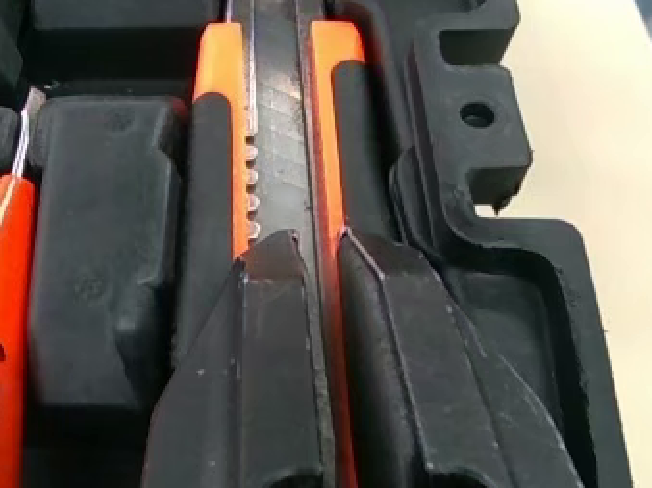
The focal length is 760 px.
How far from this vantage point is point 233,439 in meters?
0.061

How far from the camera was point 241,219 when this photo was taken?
107 mm

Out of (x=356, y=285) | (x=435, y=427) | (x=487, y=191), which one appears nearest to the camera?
(x=435, y=427)

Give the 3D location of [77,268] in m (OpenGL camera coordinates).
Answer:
(-0.034, -0.003, -0.102)

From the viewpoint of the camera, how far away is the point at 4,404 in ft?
0.302

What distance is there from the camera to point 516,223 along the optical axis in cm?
10.3

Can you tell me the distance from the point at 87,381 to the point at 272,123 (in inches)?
1.88

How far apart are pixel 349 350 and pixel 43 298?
0.043m

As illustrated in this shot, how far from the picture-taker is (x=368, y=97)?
0.122 metres

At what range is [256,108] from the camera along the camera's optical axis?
0.119 meters

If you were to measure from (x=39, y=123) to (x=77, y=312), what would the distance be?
3.5 cm

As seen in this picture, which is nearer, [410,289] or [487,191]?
[410,289]

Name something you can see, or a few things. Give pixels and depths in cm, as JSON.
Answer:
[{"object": "utility knife", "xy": [268, 122], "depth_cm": 11.8}]

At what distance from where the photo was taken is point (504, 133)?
0.109 meters

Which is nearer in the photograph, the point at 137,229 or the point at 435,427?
the point at 435,427

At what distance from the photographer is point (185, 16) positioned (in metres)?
0.134

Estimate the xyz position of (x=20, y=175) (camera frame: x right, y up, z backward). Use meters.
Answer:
(-0.046, 0.010, -0.111)

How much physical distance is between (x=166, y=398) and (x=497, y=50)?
0.272ft
